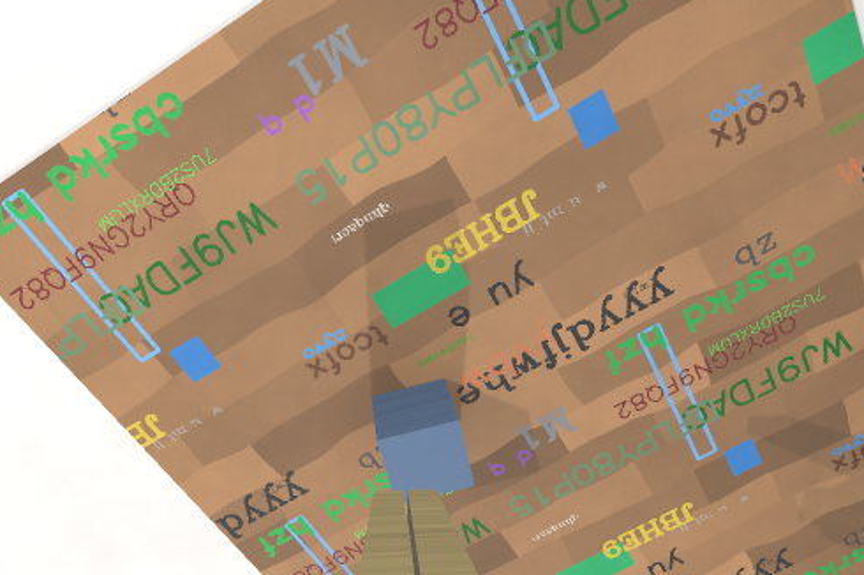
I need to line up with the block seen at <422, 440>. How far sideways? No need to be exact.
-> 2 centimeters to the right
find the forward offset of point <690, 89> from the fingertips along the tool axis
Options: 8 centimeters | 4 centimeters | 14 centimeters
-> 14 centimeters
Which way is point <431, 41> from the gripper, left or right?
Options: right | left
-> right
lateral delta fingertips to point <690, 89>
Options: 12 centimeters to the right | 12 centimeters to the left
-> 12 centimeters to the right
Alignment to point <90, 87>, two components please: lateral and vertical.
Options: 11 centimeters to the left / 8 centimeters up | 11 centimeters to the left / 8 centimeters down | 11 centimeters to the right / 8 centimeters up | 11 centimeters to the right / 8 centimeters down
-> 11 centimeters to the left / 8 centimeters up
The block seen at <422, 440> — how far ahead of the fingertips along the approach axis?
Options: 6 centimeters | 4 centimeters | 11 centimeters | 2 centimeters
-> 11 centimeters
